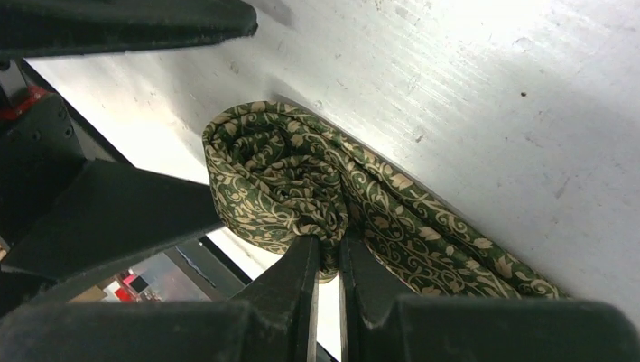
What's the depth to the point at column 596, row 185?
(A) 0.341 meters
(B) 0.085 meters
(C) 0.170 meters
(D) 0.042 meters
(B)
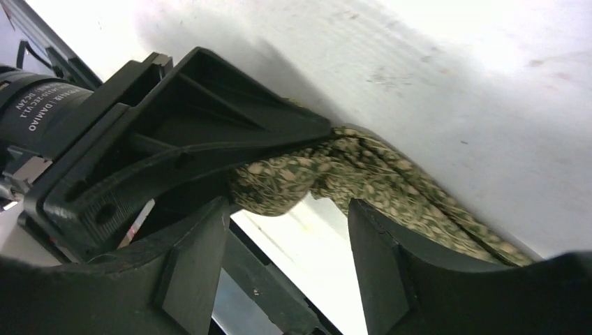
What's the depth to the point at column 191, row 100?
(A) 0.147 meters
(B) 0.231 meters
(C) 0.093 meters
(A)
